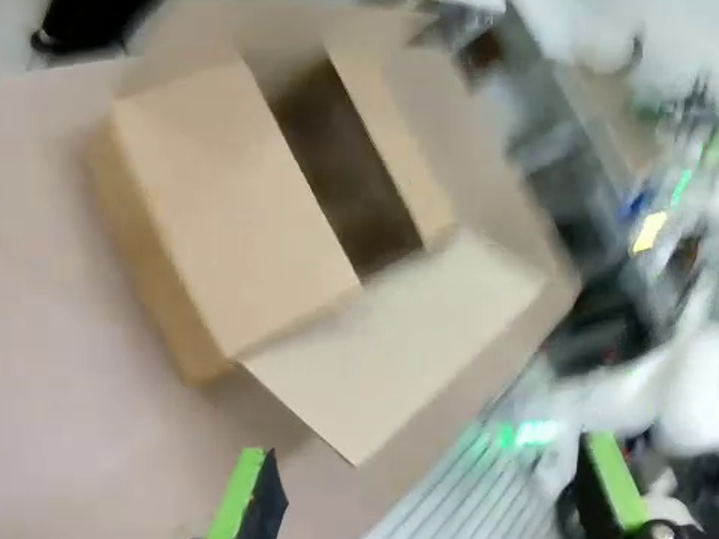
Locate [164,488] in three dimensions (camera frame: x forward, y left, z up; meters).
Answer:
(0.426, 0.174, -0.188)

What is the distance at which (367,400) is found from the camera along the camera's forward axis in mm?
400

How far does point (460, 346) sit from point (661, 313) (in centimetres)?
151.3

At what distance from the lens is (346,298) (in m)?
0.45

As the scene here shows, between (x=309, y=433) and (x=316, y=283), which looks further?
(x=309, y=433)

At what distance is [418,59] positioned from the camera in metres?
0.92

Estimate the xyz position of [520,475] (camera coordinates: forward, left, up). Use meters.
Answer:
(0.892, -0.288, -0.369)

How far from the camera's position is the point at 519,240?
2.996 feet

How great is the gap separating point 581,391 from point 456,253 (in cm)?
43.4

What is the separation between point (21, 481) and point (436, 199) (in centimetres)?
49.0

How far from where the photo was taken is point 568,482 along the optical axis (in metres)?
0.97

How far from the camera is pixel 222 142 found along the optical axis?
1.431 feet

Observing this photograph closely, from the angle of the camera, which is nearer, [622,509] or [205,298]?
[622,509]

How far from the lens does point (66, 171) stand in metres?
0.46

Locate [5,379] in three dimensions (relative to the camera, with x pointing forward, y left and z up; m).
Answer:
(0.372, 0.292, -0.084)

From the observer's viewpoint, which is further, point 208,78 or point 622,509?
point 208,78

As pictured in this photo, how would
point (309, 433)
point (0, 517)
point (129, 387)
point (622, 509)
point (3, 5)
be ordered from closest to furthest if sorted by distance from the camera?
point (622, 509), point (0, 517), point (129, 387), point (309, 433), point (3, 5)

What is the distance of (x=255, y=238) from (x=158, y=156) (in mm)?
105

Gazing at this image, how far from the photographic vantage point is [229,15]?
0.40 meters

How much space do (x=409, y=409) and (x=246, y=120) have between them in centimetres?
27.5

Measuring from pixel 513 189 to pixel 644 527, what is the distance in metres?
0.93

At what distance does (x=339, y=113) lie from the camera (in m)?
0.60

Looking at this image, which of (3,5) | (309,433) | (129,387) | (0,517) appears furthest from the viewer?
(3,5)
